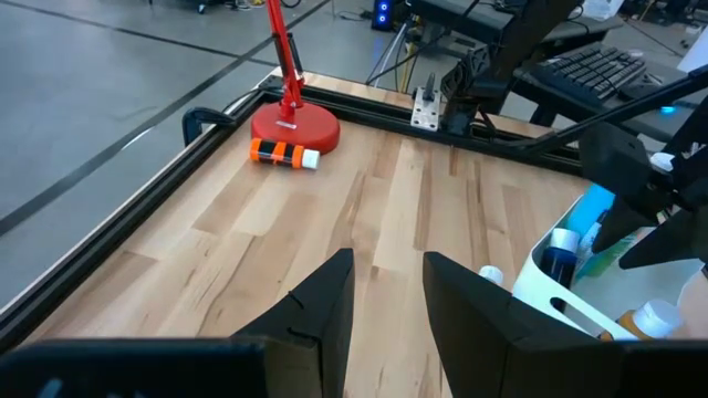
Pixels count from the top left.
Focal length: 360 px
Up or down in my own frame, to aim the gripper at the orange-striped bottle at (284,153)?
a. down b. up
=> a.
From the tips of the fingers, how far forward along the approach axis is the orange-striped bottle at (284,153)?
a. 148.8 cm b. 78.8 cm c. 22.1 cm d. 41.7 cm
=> d.
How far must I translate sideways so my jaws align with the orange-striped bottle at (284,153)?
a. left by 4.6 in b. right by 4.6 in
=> a.
